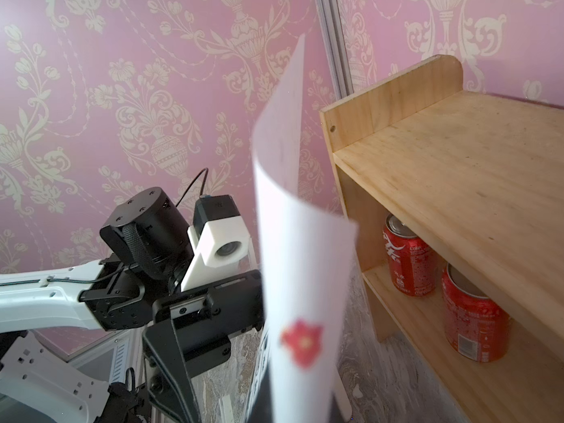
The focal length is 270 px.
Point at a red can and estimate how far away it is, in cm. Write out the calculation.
Location: (475, 318)
Endpoints: (444, 299), (505, 352)
Size in the image = √((505 − 444)² + (352 − 299)²) = 81 px
True size ≈ 8.8 cm
Depth = focal length × true size ÷ size in the image = 270 × 8.8 ÷ 81 = 29.3 cm
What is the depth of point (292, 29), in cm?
66.3
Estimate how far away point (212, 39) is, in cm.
61.1
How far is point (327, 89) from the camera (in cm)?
75.6
